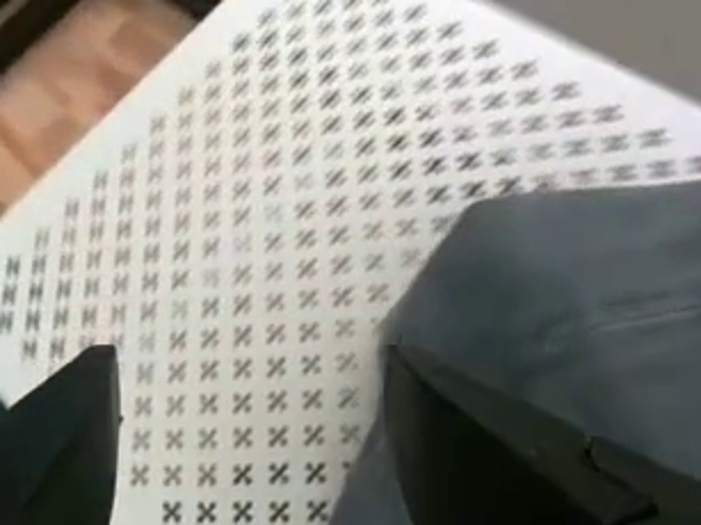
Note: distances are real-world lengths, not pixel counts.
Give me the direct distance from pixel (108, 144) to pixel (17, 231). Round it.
5 centimetres
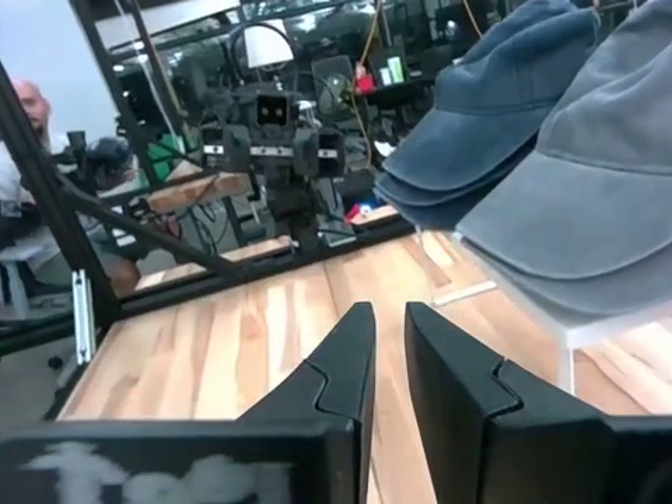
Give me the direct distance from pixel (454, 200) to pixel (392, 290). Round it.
28 centimetres
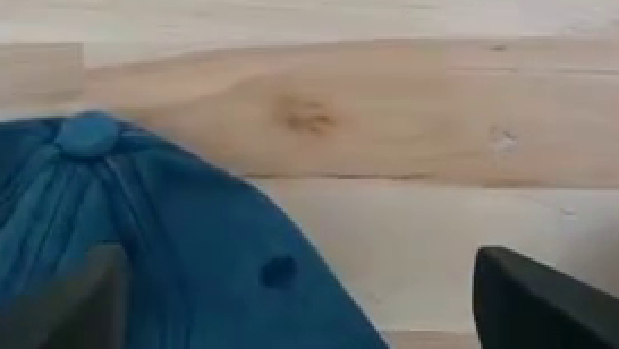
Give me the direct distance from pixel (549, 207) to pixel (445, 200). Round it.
3 centimetres
